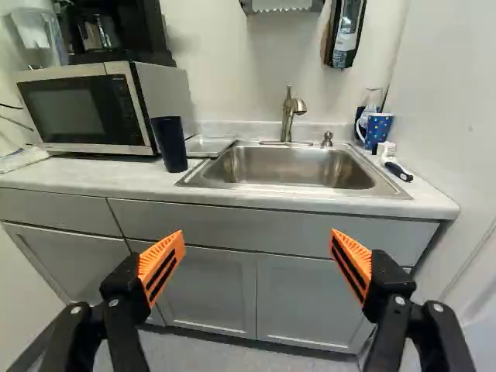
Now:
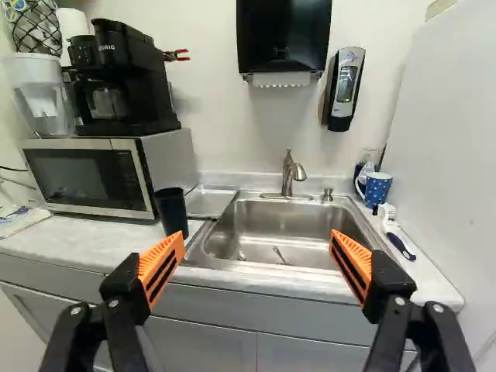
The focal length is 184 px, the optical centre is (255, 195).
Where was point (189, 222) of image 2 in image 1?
[188, 160]
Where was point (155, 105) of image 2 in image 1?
[149, 34]
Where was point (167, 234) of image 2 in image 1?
[167, 164]
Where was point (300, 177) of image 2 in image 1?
[300, 109]
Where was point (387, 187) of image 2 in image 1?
[388, 125]
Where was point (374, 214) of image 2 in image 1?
[374, 154]
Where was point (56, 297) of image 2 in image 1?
[58, 232]
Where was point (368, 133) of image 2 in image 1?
[371, 74]
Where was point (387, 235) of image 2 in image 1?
[385, 165]
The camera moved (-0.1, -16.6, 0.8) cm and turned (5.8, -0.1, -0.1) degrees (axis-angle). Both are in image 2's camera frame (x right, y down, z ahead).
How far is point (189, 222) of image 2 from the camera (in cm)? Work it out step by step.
Same point in image 1: (188, 160)
Lens distortion: small
Without the rotation = (188, 160) rotated by (-5.8, 0.1, 0.1) degrees = (189, 179)
Disparity in y = 179 - 222 = -43 px
Pixels from centre = 179 - 195 = -16 px
Depth = (focal length × move down - pixels from centre × move ahead) / disparity = (184 × (-16.6) - (-16) × 0.8) / (-43) = (-3054.4 - (-12.8)) / (-43) = -3041.6 / (-43) = 70.7 cm
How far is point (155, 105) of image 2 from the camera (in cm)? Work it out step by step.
Same point in image 1: (149, 34)
Lens distortion: too large to triangulate
Depth by eye ≈ 66.5 cm
